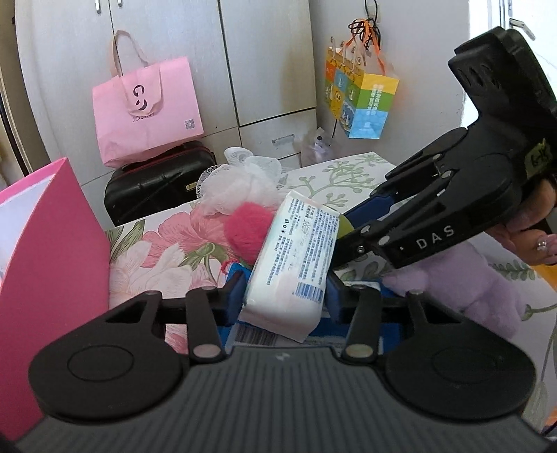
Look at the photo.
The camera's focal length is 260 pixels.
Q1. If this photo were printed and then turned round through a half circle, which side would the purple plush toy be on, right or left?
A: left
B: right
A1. A

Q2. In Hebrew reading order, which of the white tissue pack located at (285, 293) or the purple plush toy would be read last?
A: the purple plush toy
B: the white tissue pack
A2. B

